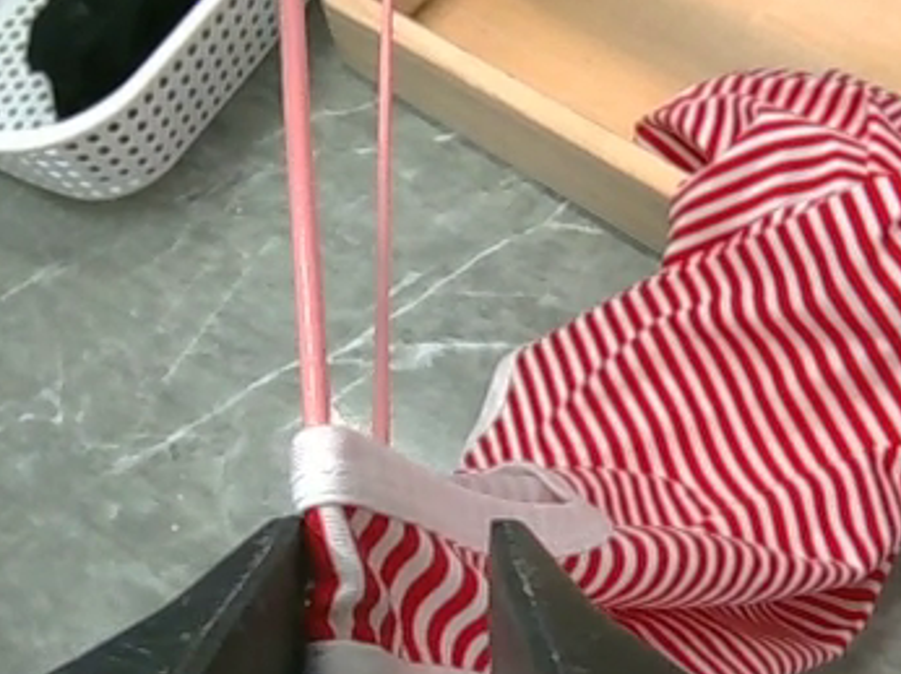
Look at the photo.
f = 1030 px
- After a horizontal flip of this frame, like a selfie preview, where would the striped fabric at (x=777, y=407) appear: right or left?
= left
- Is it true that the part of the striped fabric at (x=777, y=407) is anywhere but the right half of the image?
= no
